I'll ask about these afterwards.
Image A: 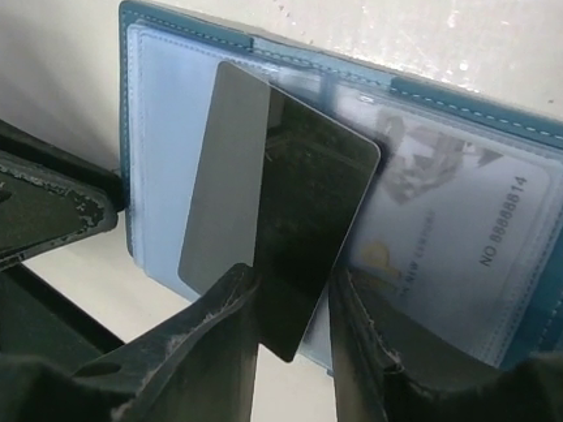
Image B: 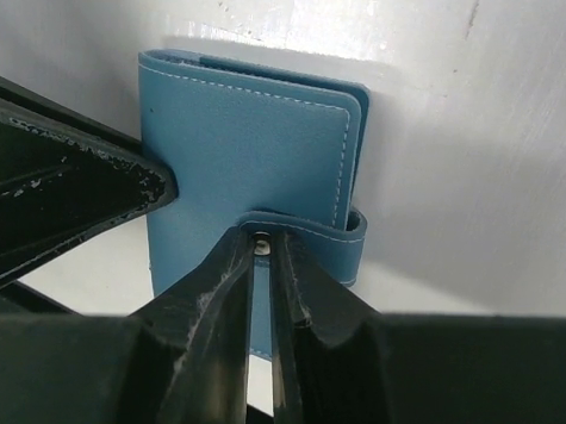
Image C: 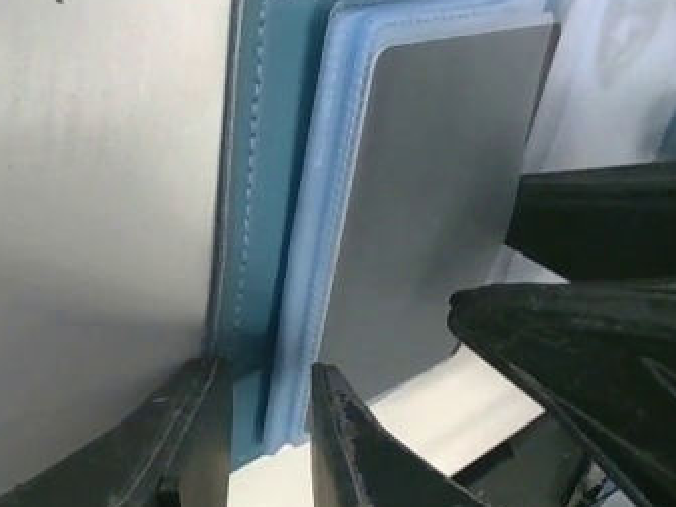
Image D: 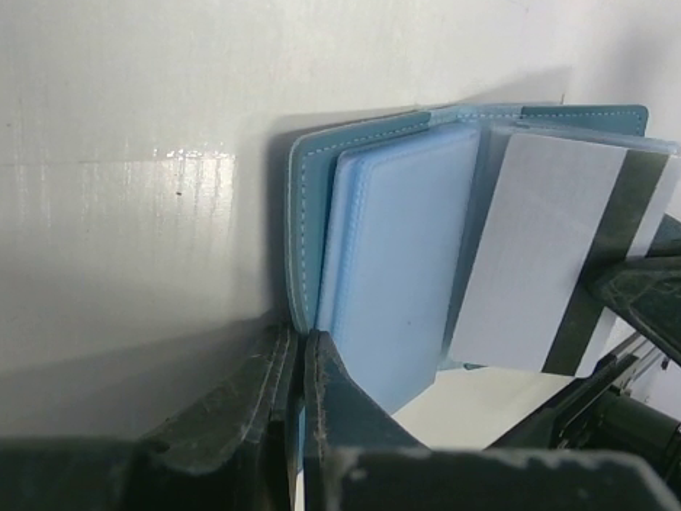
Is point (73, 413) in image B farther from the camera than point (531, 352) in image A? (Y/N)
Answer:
N
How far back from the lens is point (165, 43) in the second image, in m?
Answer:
0.15 metres
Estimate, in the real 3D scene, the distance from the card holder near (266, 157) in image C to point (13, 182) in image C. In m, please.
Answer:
0.04 metres
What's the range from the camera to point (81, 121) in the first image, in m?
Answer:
0.21 metres
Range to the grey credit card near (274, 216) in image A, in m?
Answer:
0.15 metres
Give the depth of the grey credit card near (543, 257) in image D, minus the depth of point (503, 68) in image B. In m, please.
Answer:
0.07 metres
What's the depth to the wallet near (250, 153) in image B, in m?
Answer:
0.14 metres
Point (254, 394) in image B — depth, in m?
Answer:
0.22 metres
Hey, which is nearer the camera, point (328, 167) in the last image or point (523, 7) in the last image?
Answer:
point (328, 167) in the last image
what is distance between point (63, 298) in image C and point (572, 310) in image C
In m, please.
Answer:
0.09 metres
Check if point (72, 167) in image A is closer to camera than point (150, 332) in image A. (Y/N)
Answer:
N
